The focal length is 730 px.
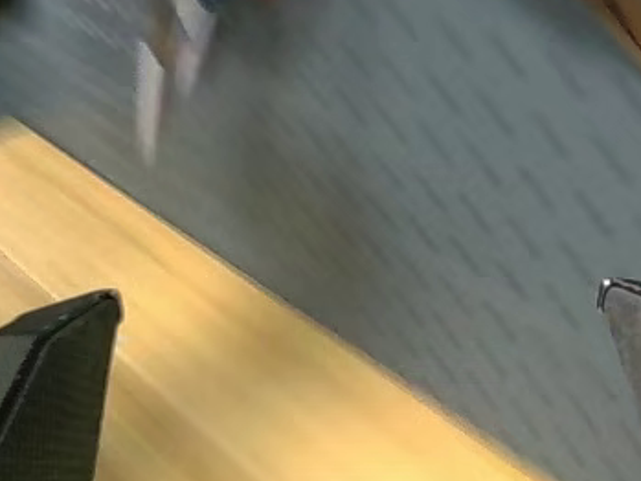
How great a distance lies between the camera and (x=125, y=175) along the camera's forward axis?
1.724ft

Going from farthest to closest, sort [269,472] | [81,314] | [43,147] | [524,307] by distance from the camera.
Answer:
[43,147] > [269,472] > [524,307] > [81,314]

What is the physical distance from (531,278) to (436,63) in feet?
0.31

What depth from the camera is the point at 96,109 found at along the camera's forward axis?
512 millimetres

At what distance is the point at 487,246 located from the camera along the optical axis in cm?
30.9

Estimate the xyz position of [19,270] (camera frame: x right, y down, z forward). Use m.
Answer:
(-0.204, 0.021, 0.482)

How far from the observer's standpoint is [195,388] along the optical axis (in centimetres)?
40.1

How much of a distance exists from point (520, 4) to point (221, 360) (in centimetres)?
25.7

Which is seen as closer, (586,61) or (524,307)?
(586,61)

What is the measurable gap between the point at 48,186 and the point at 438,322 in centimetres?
35.2

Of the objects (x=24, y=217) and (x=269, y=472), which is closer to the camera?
(x=269, y=472)

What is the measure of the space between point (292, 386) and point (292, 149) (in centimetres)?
13.1

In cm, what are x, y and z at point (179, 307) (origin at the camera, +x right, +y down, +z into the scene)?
(-8.9, 4.2, 45.1)

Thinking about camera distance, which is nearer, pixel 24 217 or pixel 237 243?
pixel 237 243

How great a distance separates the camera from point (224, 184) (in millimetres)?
427

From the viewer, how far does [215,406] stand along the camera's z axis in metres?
0.39

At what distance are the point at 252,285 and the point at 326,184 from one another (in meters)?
0.12

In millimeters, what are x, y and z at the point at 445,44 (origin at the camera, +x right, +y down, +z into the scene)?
(47, -74, 278)

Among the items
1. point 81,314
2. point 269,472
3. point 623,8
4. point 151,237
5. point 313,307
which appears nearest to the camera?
point 81,314

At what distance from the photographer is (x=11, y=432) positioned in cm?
6.9

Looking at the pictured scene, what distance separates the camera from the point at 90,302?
96 millimetres

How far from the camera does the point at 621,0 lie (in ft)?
0.73
